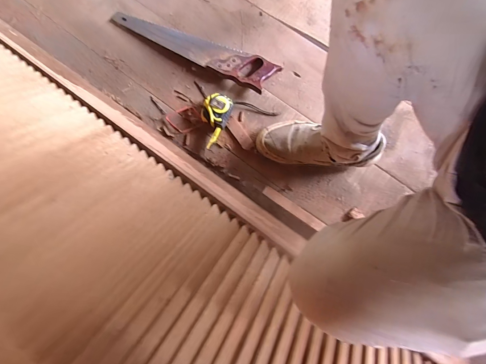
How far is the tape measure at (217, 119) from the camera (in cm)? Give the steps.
Edge pixels: (227, 96), (206, 148)
Actual size ~ 13.9 cm
Apparent size = sqrt((227 - 206)**2 + (148 - 96)**2) = 56 px
Focal length ~ 270 px
Distance = focal length * actual size / apparent size = 270 * 13.9 / 56 = 67.0 cm
